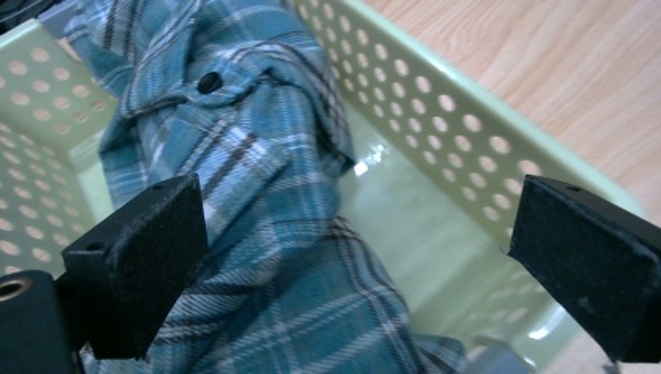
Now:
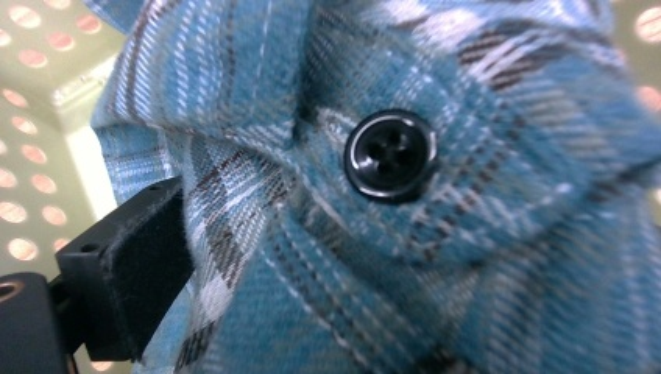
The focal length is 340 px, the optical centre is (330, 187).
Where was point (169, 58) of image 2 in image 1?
[144, 79]
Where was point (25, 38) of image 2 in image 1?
[59, 115]
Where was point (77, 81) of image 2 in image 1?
[85, 142]
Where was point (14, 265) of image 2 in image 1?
[52, 226]
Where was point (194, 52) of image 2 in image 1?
[154, 74]
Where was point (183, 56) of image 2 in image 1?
[150, 76]
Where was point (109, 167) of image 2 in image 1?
[107, 176]
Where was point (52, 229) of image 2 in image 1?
[70, 217]
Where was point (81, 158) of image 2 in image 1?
[87, 185]
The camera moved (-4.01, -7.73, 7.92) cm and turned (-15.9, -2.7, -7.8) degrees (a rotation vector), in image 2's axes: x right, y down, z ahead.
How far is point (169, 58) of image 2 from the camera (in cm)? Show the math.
Match in image 1: (144, 79)
Lens distortion: small
Corrected for the turn = (144, 79) rotated by (15.9, 2.7, 7.8) degrees = (163, -62)
Disparity in y = -62 - 58 = -120 px
Pixels from centre = -62 - 187 = -249 px
Depth = (focal length · move down - pixels from centre · move ahead) / disparity = (340 · (-7.73) - (-249) · 7.92) / (-120) = (-2628.2 - (-1972.08)) / (-120) = -656.12 / (-120) = 5.5 cm
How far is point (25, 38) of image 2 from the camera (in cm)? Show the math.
Match in image 1: (59, 115)
Lens distortion: small
Corrected for the turn = (59, 115) rotated by (15.9, 2.7, 7.8) degrees = (74, -28)
Disparity in y = -28 - 38 = -66 px
Pixels from centre = -28 - 187 = -215 px
Depth = (focal length · move down - pixels from centre · move ahead) / disparity = (340 · (-7.73) - (-215) · 7.92) / (-66) = (-2628.2 - (-1702.8)) / (-66) = -925.4 / (-66) = 14.0 cm
